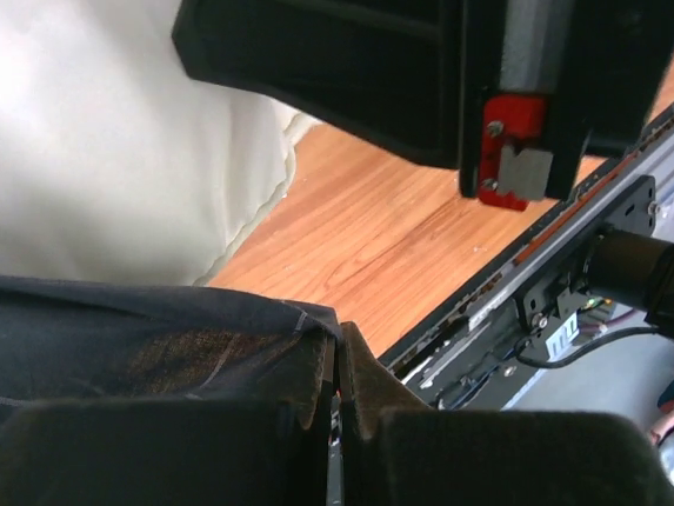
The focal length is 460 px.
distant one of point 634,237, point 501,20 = Point 634,237
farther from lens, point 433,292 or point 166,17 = Point 433,292
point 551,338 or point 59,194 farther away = Point 551,338
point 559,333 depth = 43.2 cm
